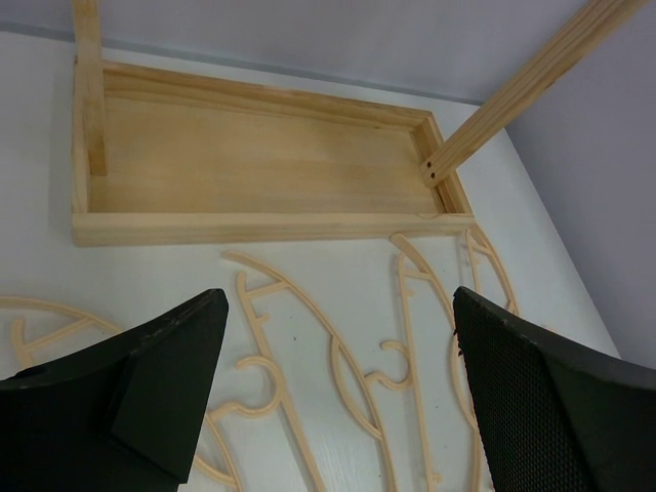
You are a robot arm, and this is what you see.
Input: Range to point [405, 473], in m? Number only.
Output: 0.477
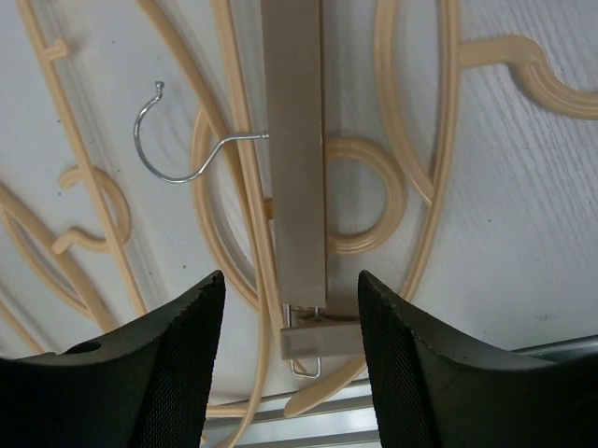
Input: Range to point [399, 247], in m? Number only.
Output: 0.204
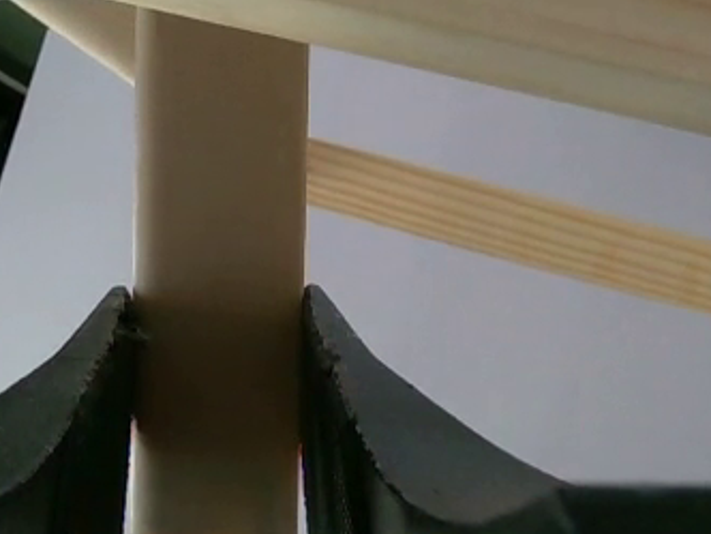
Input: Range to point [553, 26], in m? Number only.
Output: 0.072
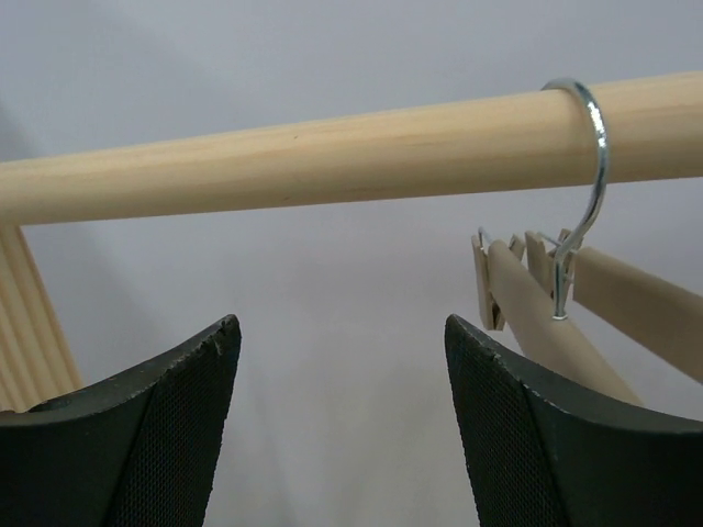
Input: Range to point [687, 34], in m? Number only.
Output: 0.304
